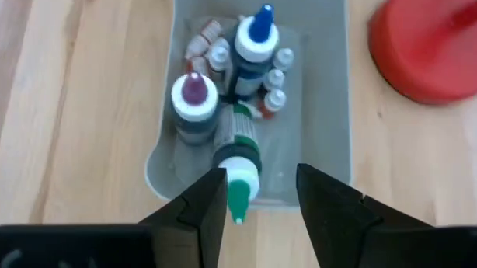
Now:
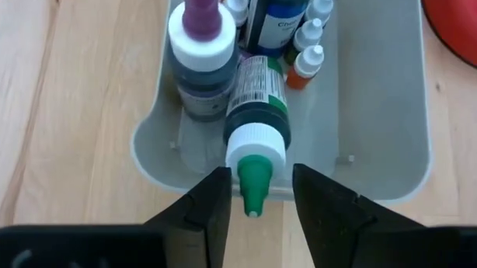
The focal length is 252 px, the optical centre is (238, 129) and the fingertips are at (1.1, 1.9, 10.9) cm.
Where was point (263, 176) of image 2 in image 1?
[243, 194]
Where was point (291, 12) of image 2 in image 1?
[255, 76]
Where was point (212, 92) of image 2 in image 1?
[202, 131]
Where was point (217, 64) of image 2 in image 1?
[205, 117]
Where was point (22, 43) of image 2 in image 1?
[43, 79]
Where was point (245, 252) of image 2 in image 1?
[229, 250]
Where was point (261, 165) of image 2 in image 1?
[241, 186]
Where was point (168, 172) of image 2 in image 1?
[169, 188]
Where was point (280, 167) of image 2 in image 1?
[255, 187]
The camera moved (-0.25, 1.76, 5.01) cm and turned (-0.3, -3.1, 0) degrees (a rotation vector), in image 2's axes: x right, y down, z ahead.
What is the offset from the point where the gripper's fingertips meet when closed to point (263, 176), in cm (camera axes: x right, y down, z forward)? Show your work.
In image 1: (243, 194)
Lens distortion: small, but the shift is too small to rely on once the turn is undone
Estimated depth: about 10.1 cm
Right of the camera = (x - centre x) * depth / focal length = (263 - 238) * 10.1 / 252 = 1.0 cm
Down from the camera = (y - centre y) * depth / focal length = (176 - 129) * 10.1 / 252 = 1.9 cm
From the fingertips = (right, down, depth) - fingertips = (1.0, 1.9, 10.1) - (1.1, 1.9, 10.9) = (-0.1, 0.0, -0.8) cm
Would the fingertips close on that exact spot? yes
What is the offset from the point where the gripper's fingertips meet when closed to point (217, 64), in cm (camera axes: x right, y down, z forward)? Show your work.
In image 1: (205, 117)
Lens distortion: small
Corrected for the turn = (205, 117) rotated by (0.3, 3.1, 0) degrees = (219, 116)
Disparity in y = 116 - 64 = 52 px
Pixels from centre = 116 - 129 = -13 px
Depth = (focal length * move down - pixels from centre * move ahead) / disparity = (252 * 1.76 - (-13) * 5.01) / 52 = (443.52 - (-65.13)) / 52 = 508.65 / 52 = 9.8 cm
Right of the camera = (x - centre x) * depth / focal length = (217 - 238) * 9.8 / 252 = -0.8 cm
Down from the camera = (y - centre y) * depth / focal length = (64 - 129) * 9.8 / 252 = -2.5 cm
From the fingertips = (right, down, depth) - fingertips = (-0.8, -2.5, 9.8) - (1.1, 1.9, 10.9) = (-1.9, -4.4, -1.1) cm
Would the fingertips close on that exact spot? no
